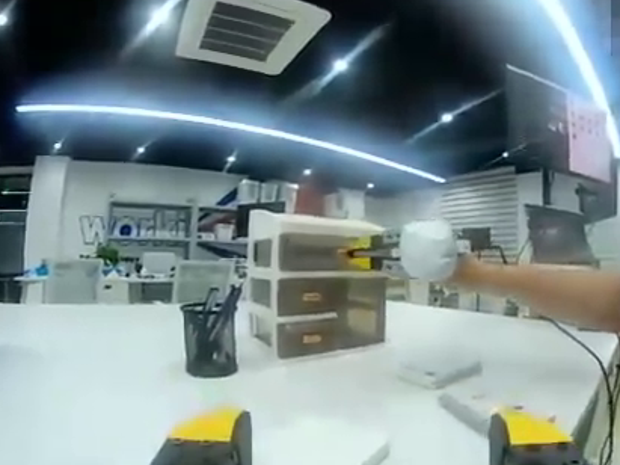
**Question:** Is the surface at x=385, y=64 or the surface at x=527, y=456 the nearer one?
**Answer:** The surface at x=527, y=456.

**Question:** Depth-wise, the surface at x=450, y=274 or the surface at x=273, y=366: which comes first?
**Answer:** The surface at x=450, y=274.

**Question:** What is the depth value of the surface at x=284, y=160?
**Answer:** 550.5 cm.

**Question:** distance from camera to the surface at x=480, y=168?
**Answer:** 491.9 cm.

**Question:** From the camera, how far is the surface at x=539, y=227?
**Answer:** 87.8 cm.

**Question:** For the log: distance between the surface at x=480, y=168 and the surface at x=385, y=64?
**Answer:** 321.5 cm.

